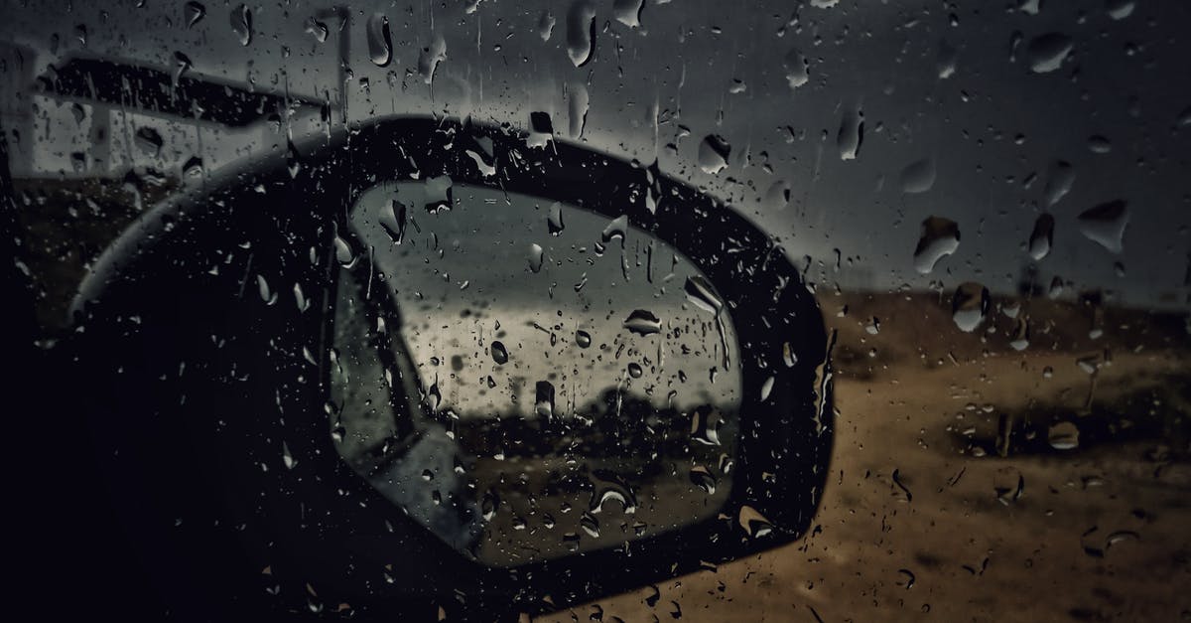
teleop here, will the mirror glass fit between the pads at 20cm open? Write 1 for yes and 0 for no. 1
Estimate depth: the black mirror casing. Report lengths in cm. 31.6cm
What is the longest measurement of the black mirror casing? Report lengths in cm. 26.1cm
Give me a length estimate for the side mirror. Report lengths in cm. 23.4cm
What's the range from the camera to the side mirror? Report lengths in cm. 28.2cm
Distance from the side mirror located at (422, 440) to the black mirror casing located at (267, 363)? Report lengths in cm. 7.4cm
